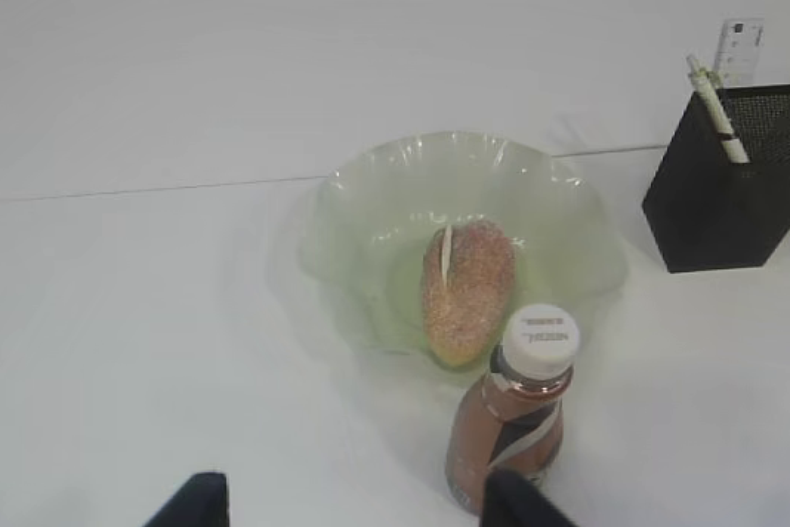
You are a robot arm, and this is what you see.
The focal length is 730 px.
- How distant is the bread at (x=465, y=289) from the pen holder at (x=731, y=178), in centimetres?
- approx. 18.1 centimetres
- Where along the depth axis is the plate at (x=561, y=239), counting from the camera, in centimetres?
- approx. 52.9 centimetres
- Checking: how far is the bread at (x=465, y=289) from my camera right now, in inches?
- approx. 18.3 inches
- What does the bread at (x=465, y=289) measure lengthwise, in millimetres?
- approx. 101 millimetres
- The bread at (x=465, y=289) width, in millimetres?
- approx. 62 millimetres
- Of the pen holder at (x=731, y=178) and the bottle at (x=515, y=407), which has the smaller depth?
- the bottle
